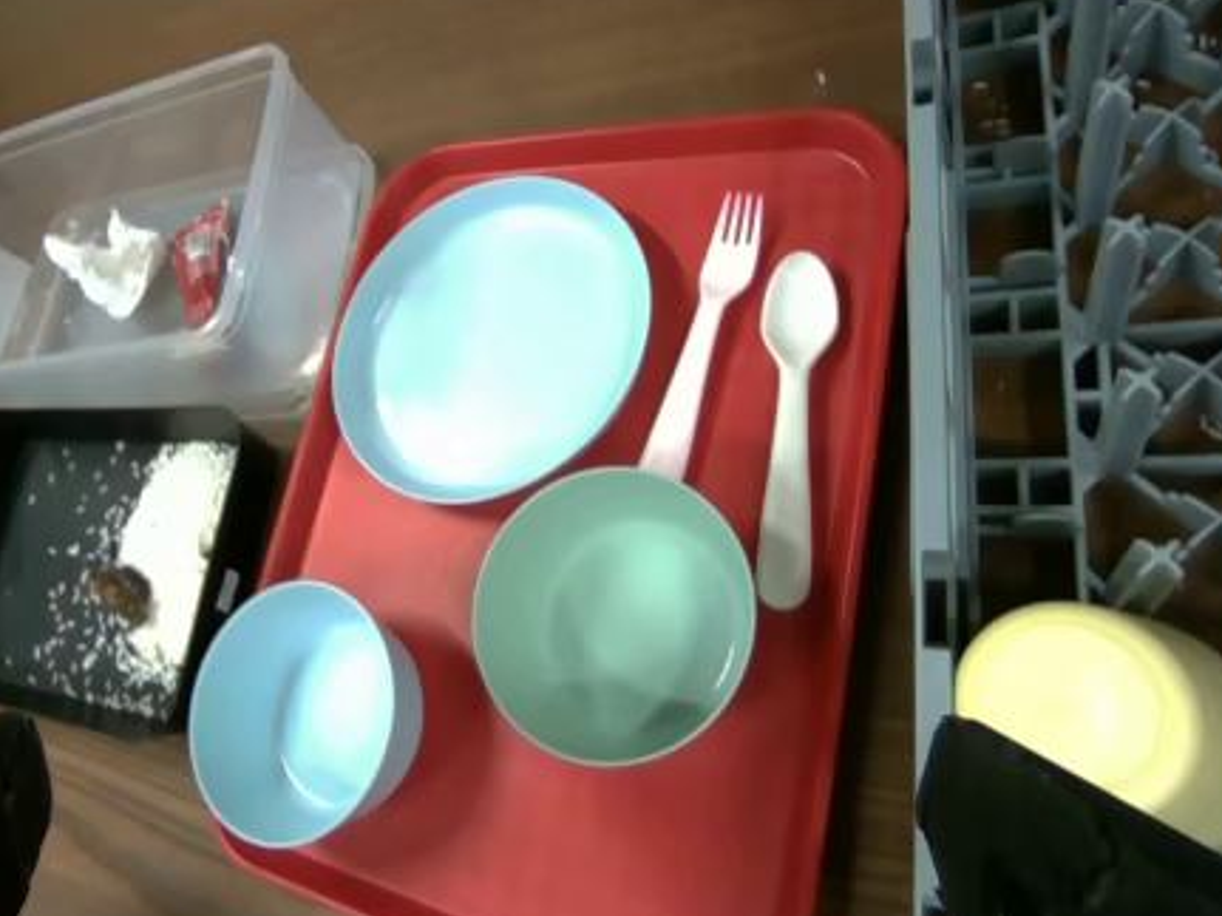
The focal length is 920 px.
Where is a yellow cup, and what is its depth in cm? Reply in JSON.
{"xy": [1121, 724], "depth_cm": 23.0}
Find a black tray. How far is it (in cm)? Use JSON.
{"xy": [12, 582], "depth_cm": 62.0}
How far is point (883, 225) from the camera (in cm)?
41.3
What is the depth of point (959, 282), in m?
0.35
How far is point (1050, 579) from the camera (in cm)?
34.0
